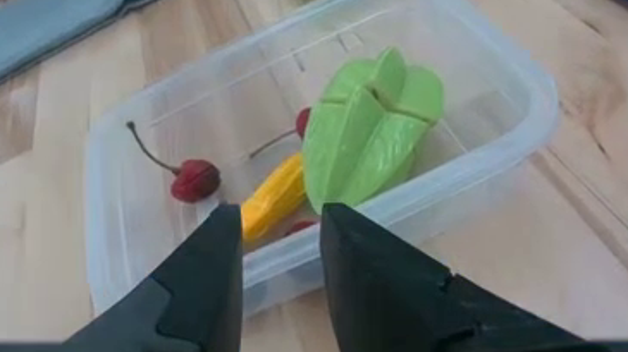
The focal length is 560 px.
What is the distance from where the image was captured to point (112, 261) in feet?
0.66

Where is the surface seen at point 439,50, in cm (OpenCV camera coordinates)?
(5.4, -5.6, 25.1)

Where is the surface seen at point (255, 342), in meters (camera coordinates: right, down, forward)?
(-0.024, 0.065, 0.223)

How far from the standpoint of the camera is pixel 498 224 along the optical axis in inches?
8.90

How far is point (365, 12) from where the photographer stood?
0.26m

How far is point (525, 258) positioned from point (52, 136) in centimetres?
28.7

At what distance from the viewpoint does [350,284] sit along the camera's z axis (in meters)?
0.09

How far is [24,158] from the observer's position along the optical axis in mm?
344

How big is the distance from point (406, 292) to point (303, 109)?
0.748 ft

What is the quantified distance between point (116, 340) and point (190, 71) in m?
0.22

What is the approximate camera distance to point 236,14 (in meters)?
0.37

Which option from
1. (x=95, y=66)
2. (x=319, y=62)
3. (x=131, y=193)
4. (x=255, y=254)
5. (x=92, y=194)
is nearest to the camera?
(x=255, y=254)

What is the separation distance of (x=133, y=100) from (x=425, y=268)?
21.0 cm

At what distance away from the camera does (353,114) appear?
0.23m

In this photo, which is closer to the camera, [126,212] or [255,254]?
[255,254]

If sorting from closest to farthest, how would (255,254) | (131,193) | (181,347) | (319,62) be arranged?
(181,347), (255,254), (131,193), (319,62)

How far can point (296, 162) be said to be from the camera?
247 millimetres

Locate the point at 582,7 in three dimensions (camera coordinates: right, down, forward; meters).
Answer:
(0.128, -0.082, 0.284)

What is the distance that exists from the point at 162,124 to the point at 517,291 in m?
0.17

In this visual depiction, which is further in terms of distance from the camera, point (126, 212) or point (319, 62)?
point (319, 62)

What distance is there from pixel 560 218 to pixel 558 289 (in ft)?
0.09

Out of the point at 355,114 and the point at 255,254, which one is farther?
the point at 355,114

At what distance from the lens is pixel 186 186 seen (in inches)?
10.18
